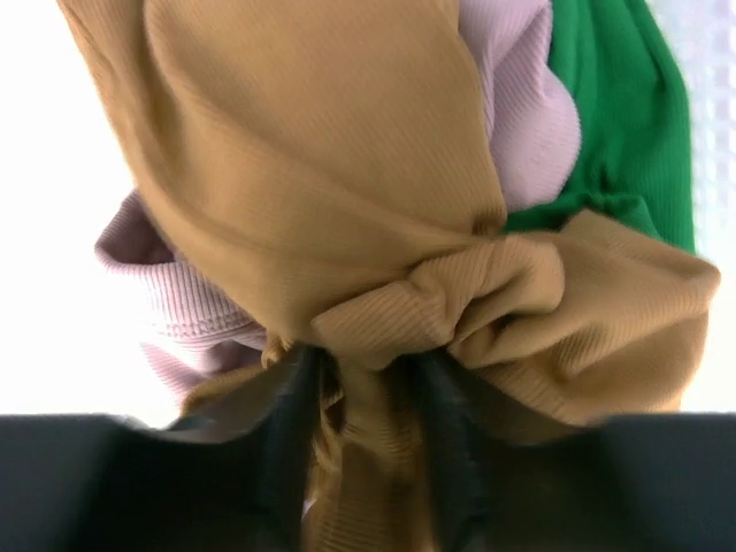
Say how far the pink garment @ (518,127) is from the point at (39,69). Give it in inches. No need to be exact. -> 8in
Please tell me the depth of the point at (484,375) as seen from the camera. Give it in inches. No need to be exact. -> 5in
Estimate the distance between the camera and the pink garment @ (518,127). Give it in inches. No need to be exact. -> 5in
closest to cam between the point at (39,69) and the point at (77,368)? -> the point at (39,69)
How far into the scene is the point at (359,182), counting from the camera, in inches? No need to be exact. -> 4in
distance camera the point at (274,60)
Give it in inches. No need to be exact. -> 4in
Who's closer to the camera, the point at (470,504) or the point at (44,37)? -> the point at (470,504)
